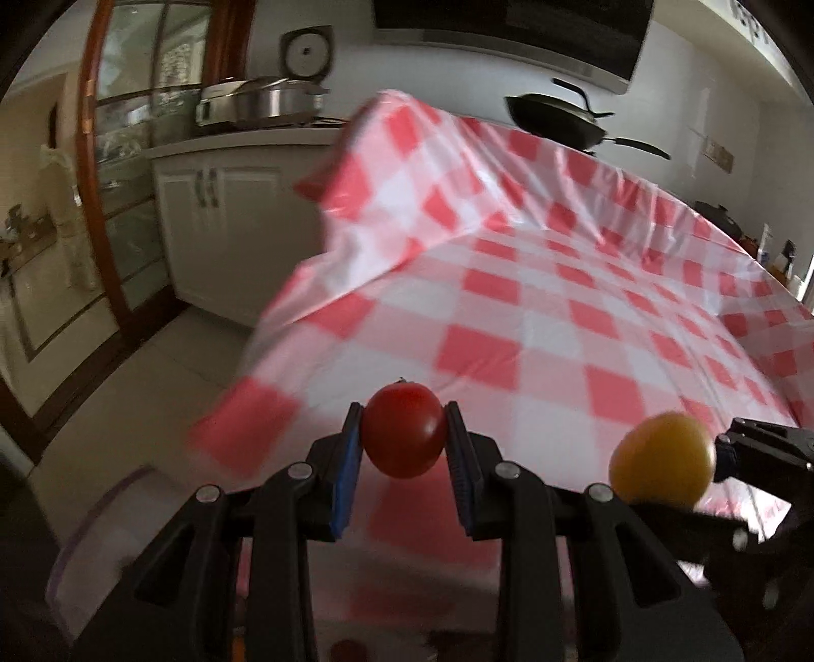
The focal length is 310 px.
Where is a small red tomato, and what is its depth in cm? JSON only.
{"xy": [404, 430], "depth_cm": 10.2}
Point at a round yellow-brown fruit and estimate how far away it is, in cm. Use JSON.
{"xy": [661, 458], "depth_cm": 6.8}
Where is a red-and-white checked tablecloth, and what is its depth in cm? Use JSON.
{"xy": [559, 285], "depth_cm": 32.6}
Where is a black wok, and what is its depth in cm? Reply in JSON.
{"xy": [559, 119], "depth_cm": 57.4}
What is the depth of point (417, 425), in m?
0.10
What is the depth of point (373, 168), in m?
0.25
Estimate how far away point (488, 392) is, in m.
0.18
